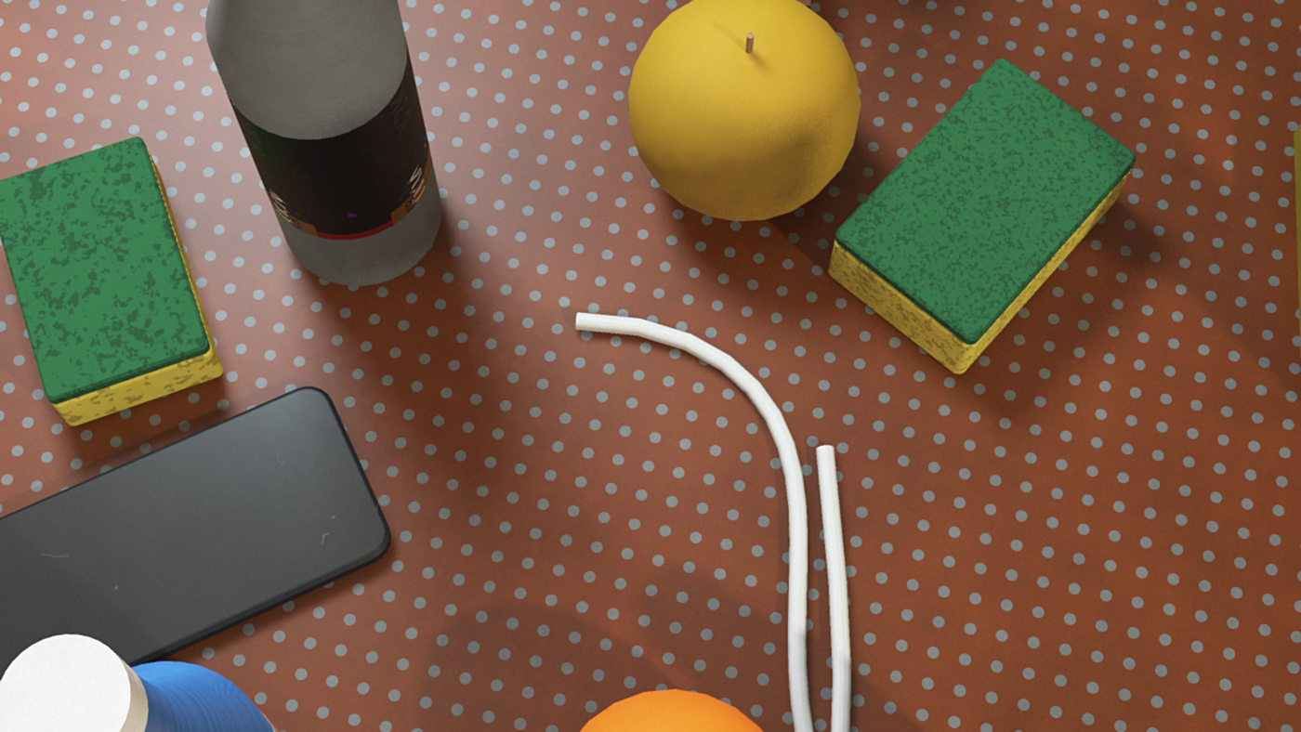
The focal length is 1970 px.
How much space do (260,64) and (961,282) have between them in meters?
0.255

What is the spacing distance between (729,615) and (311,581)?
0.145 meters

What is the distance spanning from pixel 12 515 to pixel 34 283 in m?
0.082

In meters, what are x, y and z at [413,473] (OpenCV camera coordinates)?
(-0.084, 0.038, 0.702)

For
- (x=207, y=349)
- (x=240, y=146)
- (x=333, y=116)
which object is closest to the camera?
(x=333, y=116)

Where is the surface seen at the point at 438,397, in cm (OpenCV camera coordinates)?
(-7.7, 1.1, 71.2)

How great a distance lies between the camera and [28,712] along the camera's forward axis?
17.26 inches

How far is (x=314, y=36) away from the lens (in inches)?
22.91

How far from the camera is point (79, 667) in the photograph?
44.2 centimetres

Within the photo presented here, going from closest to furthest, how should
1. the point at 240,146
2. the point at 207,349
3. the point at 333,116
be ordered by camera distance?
the point at 333,116 → the point at 207,349 → the point at 240,146

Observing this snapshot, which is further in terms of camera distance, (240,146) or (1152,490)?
(240,146)

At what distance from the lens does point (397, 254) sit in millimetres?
714

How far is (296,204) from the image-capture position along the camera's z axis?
0.670 m

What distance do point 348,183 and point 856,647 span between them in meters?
0.234

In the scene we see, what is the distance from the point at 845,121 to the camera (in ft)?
2.267

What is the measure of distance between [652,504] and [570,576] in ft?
0.128

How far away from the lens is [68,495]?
2.263ft

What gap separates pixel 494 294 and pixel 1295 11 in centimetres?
33.4

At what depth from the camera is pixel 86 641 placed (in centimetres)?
44.4

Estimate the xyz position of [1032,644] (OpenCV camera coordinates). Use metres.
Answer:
(0.132, 0.096, 0.680)

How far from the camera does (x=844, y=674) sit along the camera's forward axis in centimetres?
66.9

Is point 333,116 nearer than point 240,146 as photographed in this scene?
Yes
